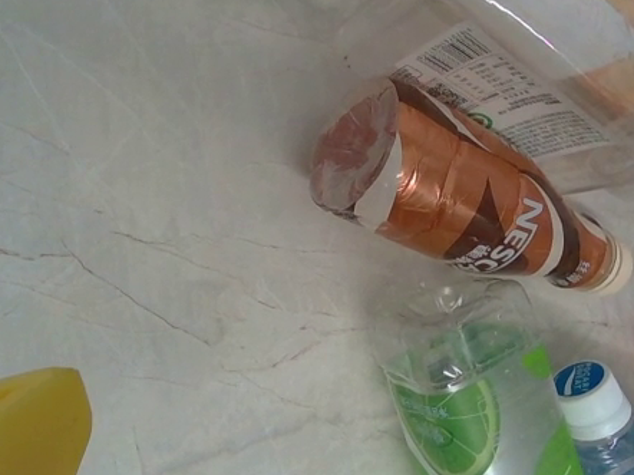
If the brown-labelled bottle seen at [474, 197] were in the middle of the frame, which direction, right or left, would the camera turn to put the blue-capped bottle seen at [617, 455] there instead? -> right
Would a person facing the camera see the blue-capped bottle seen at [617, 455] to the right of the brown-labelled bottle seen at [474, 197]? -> no
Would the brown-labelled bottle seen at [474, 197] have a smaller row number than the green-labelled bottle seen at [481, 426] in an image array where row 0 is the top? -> yes
